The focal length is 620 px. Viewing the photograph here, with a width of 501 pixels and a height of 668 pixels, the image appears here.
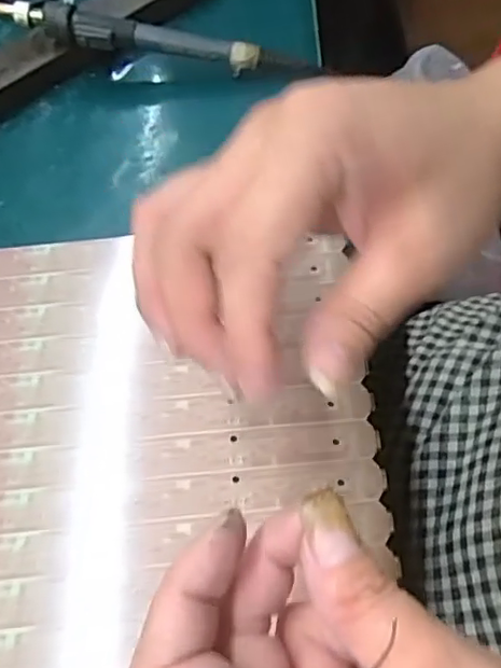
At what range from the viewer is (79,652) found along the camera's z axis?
0.753ft

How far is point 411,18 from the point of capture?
3.940 ft

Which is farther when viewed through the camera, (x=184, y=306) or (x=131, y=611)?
(x=131, y=611)

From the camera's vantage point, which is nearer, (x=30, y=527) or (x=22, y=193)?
(x=30, y=527)

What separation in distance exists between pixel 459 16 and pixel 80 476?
4.163 feet

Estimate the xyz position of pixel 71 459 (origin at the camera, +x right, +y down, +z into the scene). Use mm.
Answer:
(-73, 52, 263)

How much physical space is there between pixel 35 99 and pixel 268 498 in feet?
0.961

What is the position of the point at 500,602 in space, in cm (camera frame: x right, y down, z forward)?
(10.8, 11.6, 25.9)

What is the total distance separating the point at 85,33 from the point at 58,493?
0.252 m

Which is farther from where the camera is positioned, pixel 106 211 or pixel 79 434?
pixel 106 211

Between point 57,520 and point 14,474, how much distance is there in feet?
0.094

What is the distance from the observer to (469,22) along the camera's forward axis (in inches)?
47.97

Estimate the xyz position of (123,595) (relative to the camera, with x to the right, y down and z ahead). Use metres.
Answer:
(-0.047, 0.099, 0.237)

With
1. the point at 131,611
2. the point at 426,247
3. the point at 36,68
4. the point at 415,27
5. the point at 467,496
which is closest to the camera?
the point at 426,247

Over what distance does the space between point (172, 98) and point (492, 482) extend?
0.949 ft

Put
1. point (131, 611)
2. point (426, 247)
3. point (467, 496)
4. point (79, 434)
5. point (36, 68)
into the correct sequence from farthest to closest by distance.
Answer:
point (36, 68), point (467, 496), point (79, 434), point (131, 611), point (426, 247)

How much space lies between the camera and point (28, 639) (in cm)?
23.3

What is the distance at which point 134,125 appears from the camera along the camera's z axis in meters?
0.362

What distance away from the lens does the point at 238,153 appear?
186 mm

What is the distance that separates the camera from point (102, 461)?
0.260m

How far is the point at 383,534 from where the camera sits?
0.240 meters

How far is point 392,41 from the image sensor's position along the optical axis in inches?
47.43
